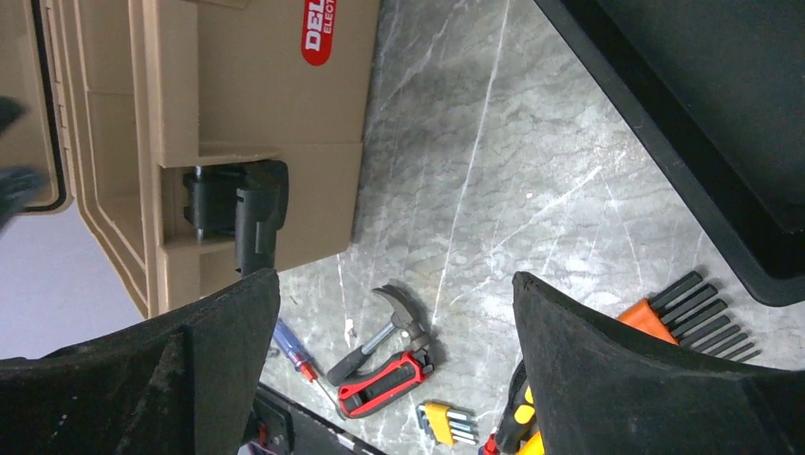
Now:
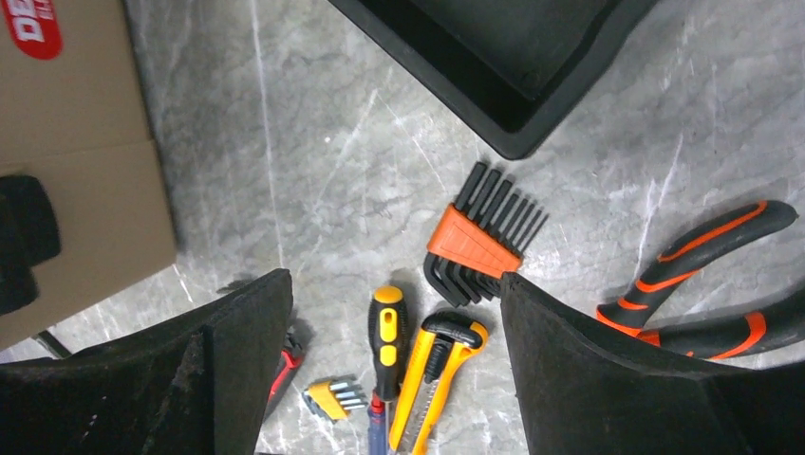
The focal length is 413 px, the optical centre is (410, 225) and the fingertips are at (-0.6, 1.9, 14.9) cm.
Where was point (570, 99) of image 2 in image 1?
out of view
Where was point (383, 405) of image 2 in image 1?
[497, 453]
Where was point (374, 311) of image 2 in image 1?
[525, 370]
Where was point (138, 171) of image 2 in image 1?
[344, 169]
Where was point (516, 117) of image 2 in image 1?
[780, 261]
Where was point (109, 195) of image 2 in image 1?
[319, 185]
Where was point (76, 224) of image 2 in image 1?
[296, 202]
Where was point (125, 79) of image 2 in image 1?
[360, 90]
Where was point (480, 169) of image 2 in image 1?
[695, 279]
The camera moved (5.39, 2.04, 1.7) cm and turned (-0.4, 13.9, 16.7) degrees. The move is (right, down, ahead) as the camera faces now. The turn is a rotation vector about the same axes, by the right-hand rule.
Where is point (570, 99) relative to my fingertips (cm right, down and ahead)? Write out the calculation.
Same point in image 1: out of view, so can't triangulate
Depth ≈ 14.6 cm
Right of the camera = (x - centre x) * depth / focal length = (570 - 410) * 14.6 / 413 = 5.7 cm
Down from the camera = (y - centre y) * depth / focal length = (99 - 225) * 14.6 / 413 = -4.5 cm
From the fingertips = (right, down, depth) - fingertips = (5.7, -4.5, 14.6) - (-0.6, 1.9, 14.9) = (6.3, -6.4, -0.3) cm
Is that point where the fingertips would close? no
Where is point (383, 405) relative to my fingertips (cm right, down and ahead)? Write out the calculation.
Same point in image 1: (497, 453)
Lens distortion: small
With the camera's turn undone = (497, 453) rotated by (0.4, -13.9, -16.7) degrees = (455, 422)
Shift in x = 455 - 383 = 72 px
Pixels from centre = 455 - 410 = 45 px
Depth = (focal length * move right - pixels from centre * move ahead) / shift = (413 * 5.39 - 45 * 1.7) / 72 = (2226.07 - 76.5) / 72 = 2149.57 / 72 = 29.9 cm
Right of the camera = (x - centre x) * depth / focal length = (383 - 410) * 29.9 / 413 = -2.0 cm
Down from the camera = (y - centre y) * depth / focal length = (405 - 225) * 29.9 / 413 = 13.0 cm
From the fingertips = (right, down, depth) - fingertips = (-2.0, 13.0, 29.9) - (-0.6, 1.9, 14.9) = (-1.4, 11.1, 15.0) cm
Is that point where the fingertips would close? no
